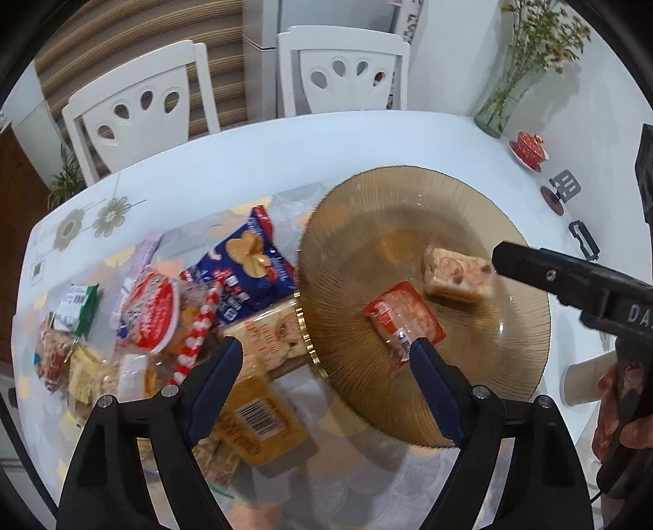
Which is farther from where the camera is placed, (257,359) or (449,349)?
(449,349)

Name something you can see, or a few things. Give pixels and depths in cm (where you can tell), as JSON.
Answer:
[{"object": "saucer", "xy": [529, 149]}, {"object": "snack package", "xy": [153, 314], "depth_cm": 15.4}, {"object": "ribbed amber glass plate", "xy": [469, 196]}, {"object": "yellow packet", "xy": [261, 416], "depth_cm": 14.9}, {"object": "blue cookie bag", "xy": [249, 269], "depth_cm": 20.8}, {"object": "pale clear-wrapped cake bar", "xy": [457, 275]}]

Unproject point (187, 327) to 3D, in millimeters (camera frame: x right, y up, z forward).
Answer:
(-103, -41, 168)

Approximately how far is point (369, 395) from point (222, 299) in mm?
143

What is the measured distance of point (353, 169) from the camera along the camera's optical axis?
1.139ft

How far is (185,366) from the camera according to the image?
156 mm

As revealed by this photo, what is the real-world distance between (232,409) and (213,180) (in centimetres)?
29.5

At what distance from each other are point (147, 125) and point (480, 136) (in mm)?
809

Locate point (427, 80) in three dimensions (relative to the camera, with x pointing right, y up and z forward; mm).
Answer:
(302, 565, 526)

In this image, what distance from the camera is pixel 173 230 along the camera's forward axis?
0.27 m

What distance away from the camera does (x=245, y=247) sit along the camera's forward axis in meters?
0.21

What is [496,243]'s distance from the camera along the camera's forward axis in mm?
247

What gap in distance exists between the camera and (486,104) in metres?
0.47

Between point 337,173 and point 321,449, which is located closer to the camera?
point 321,449

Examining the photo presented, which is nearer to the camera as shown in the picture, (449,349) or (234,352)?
(234,352)

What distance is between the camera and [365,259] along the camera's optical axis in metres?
0.26

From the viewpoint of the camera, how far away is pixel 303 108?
19.56 inches

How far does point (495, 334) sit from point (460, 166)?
1.085ft
